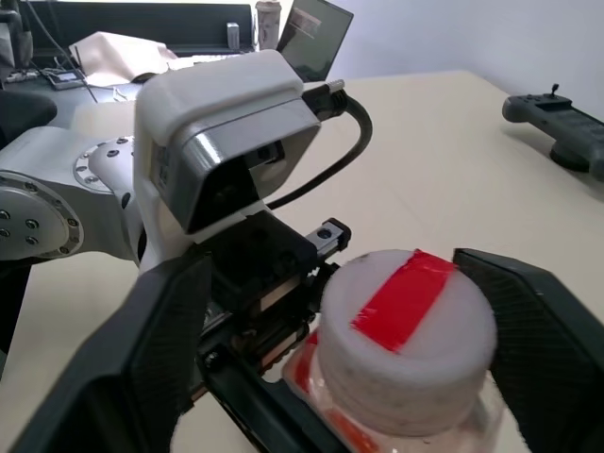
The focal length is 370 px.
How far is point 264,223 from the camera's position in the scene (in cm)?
14.6

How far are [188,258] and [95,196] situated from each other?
115 millimetres

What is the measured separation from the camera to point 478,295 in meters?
0.08

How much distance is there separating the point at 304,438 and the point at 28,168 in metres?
0.17

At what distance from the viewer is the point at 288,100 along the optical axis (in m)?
0.10

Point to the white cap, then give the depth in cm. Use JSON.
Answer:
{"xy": [429, 373], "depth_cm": 7.3}

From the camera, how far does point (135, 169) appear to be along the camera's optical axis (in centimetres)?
11.6

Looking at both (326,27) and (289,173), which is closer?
(289,173)

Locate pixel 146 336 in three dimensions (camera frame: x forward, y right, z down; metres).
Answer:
(0.061, -0.025, 0.018)

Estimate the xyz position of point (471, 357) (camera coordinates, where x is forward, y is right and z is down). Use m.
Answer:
(0.076, 0.036, 0.027)

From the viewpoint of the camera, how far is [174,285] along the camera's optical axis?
0.243ft

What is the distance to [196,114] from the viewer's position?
90mm

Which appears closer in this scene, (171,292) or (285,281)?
(171,292)

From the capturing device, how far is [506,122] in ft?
2.09

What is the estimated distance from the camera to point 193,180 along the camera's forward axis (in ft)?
0.30

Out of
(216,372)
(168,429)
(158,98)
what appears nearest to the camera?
(168,429)

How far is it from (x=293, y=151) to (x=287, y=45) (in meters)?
1.19

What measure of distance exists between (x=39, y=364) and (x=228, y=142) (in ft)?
0.91
